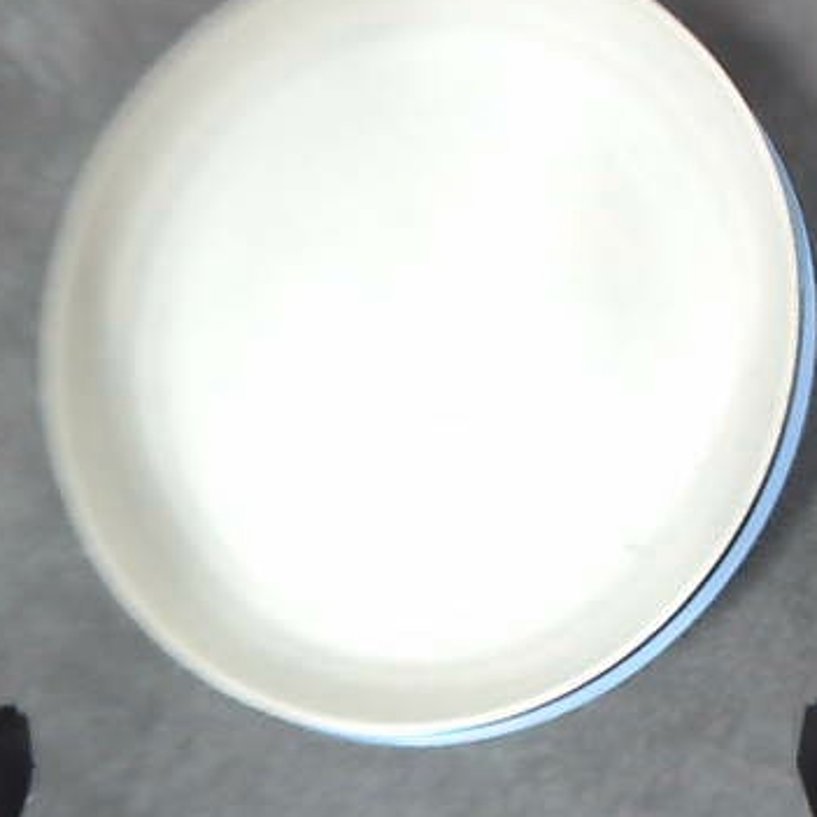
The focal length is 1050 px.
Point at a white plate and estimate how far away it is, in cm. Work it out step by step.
Position in the image: (424, 308)
Endpoints: (137, 619), (705, 51)
Size in pixels = √((705 - 137)² + (619 - 51)²) = 803 px
Actual size ≈ 20.7 cm
Distance from the camera = focal length · actual size / size in pixels = 1050 · 20.7 / 803 = 27.1 cm
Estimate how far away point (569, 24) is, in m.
0.27
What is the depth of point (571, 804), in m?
0.27
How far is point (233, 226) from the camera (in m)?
0.32
